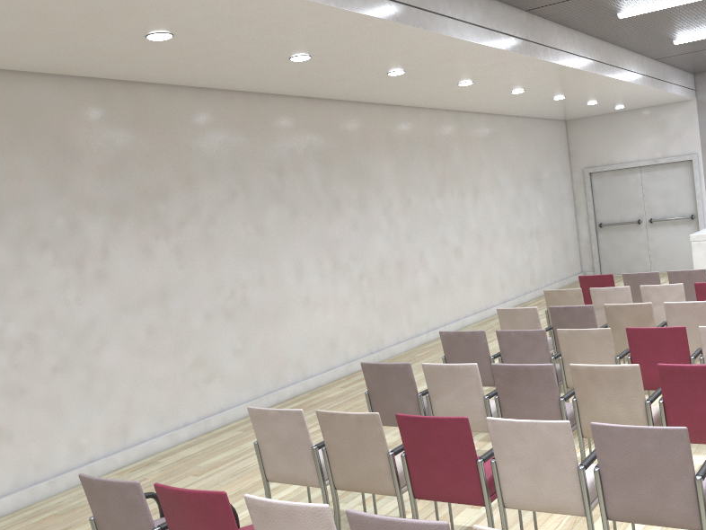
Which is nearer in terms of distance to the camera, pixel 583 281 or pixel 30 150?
pixel 30 150

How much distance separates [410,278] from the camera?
38.0 feet

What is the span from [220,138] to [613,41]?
19.5 ft

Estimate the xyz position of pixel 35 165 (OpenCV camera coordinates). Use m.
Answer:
(-2.66, -0.84, 6.82)

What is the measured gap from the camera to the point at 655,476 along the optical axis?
363cm

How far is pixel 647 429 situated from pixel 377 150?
7.93 meters

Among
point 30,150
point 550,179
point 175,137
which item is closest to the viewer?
point 30,150

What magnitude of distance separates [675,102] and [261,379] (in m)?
11.3

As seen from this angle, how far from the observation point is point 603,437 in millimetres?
3725

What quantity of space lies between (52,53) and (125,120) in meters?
1.42

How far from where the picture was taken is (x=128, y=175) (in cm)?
759

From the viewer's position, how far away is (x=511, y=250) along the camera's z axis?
14497 mm

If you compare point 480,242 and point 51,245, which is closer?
point 51,245

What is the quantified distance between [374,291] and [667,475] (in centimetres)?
731

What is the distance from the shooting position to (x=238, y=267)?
871 cm

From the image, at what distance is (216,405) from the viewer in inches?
328

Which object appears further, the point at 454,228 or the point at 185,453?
the point at 454,228

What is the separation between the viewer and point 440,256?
12338 mm

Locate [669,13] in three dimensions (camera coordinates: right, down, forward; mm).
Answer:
(3905, -3097, 9569)

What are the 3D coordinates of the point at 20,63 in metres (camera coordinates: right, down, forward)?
(-2.64, -1.60, 6.42)

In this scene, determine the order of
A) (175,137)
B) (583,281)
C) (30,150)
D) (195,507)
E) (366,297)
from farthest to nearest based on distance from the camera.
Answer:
1. (366,297)
2. (583,281)
3. (175,137)
4. (30,150)
5. (195,507)

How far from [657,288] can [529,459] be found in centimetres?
492

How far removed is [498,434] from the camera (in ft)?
13.3
